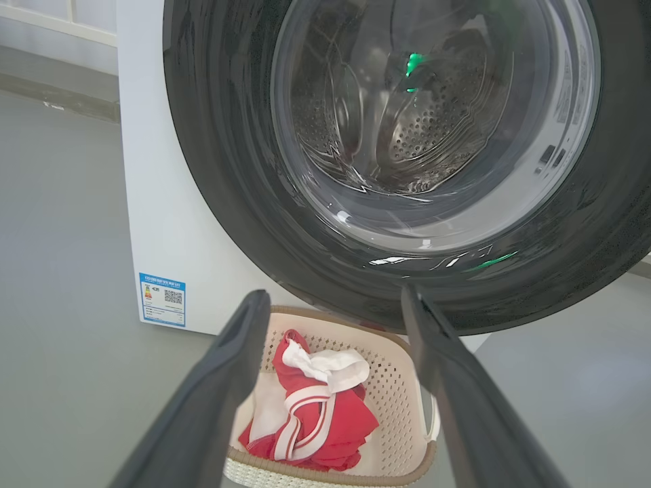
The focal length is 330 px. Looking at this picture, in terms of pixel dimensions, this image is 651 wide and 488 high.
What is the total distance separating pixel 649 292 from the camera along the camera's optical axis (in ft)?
3.94

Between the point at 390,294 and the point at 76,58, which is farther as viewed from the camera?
the point at 76,58

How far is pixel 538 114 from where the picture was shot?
0.35 metres

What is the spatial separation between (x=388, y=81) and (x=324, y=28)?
84 millimetres

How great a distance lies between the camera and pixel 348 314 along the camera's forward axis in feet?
1.29

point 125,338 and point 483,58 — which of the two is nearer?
point 483,58

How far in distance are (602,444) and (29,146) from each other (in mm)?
1451

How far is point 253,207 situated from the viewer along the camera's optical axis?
1.239 feet

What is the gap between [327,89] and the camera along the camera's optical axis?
1.149 feet

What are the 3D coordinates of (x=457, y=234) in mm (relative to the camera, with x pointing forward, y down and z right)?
(397, -11, 162)

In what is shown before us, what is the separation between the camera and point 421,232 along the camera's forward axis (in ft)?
1.36

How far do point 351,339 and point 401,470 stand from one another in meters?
0.18

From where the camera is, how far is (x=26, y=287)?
0.55 metres

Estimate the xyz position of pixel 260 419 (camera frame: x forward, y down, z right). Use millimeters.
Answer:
(455, 238, -87)

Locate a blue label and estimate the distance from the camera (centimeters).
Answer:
(164, 299), 51.5 centimeters

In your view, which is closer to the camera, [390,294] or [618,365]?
[390,294]

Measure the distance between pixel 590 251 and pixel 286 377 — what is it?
1.287 ft

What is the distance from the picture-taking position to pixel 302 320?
1.657ft

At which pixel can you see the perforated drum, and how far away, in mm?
(428, 128), 372 mm
